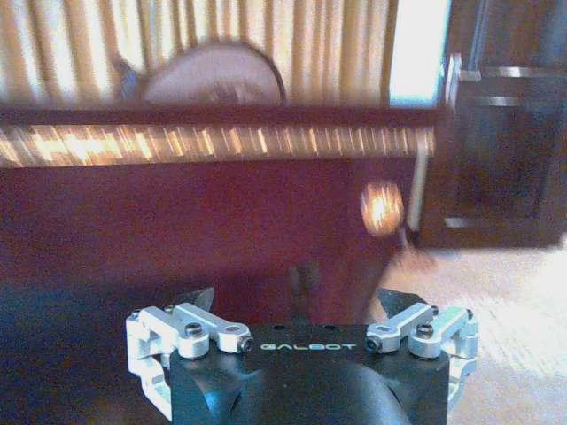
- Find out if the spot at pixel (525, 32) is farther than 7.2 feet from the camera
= No
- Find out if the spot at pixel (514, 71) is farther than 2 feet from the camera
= Yes
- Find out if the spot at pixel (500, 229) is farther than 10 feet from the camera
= No
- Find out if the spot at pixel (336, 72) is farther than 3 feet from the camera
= Yes
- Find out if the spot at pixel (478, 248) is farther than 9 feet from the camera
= No
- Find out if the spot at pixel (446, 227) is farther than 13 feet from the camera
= No
